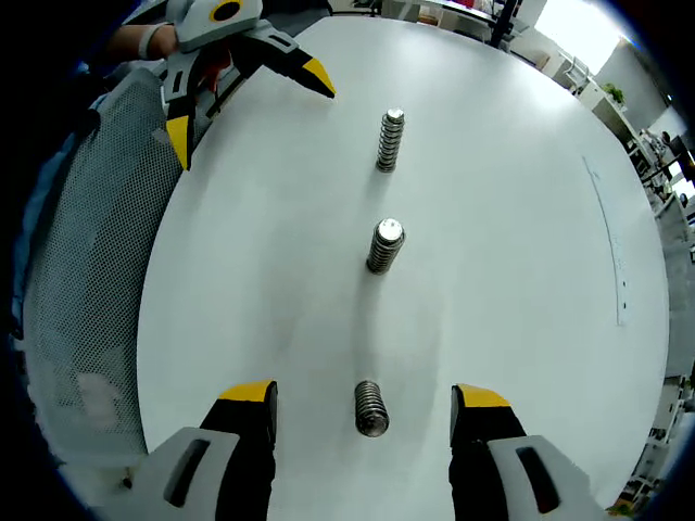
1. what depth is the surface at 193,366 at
That's 14.4 cm.
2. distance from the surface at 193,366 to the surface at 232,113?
I get 28.5 cm.
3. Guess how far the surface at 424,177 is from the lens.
It's about 18.3 cm away.
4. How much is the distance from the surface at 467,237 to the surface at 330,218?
11.2 cm
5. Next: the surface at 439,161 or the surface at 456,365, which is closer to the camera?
Closer: the surface at 456,365
